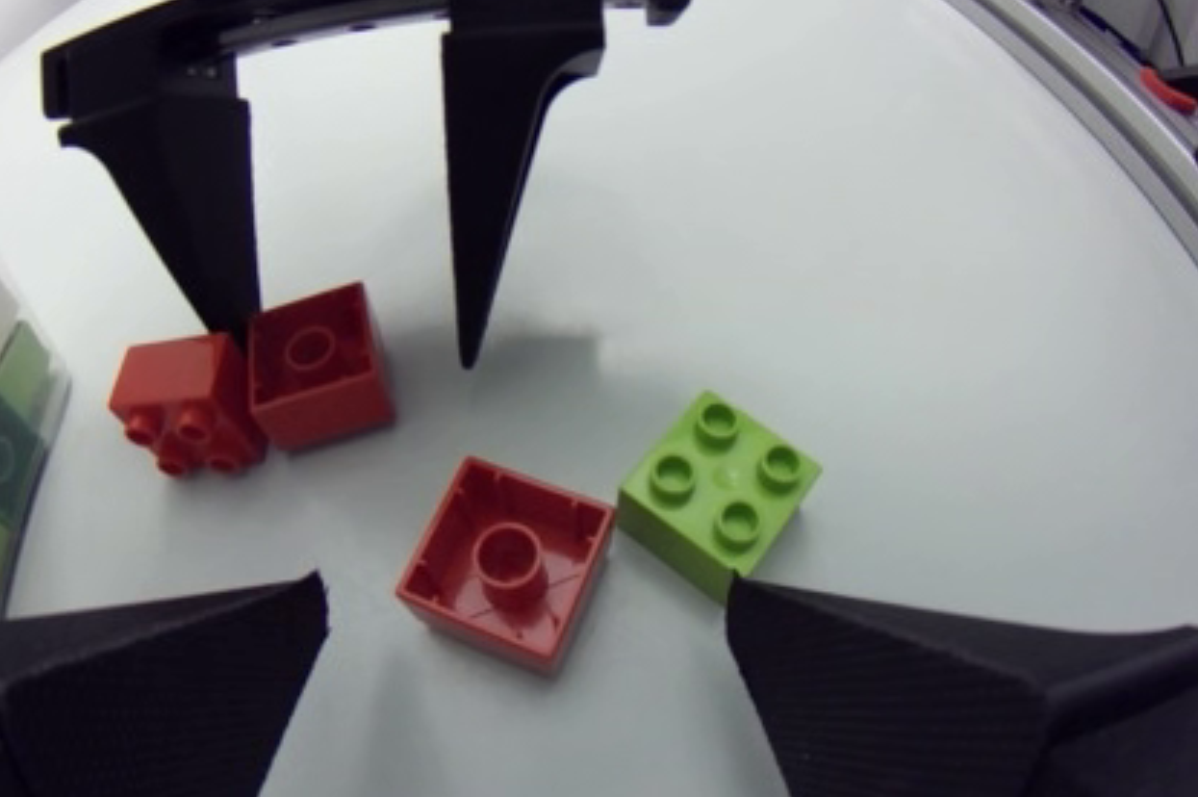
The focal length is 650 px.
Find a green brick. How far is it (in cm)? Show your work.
Position in the image: (714, 489)
Opposite edges: (653, 448), (776, 539)
Size in pixels = sqrt((776 - 653)^2 + (539 - 448)^2) = 153 px
Physical size: about 3.1 cm
Depth = focal length * physical size / size in pixels = 650 * 3.1 / 153 = 13.2 cm
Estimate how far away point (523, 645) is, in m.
0.109
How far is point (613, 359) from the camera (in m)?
0.168
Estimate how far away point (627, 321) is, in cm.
17.5
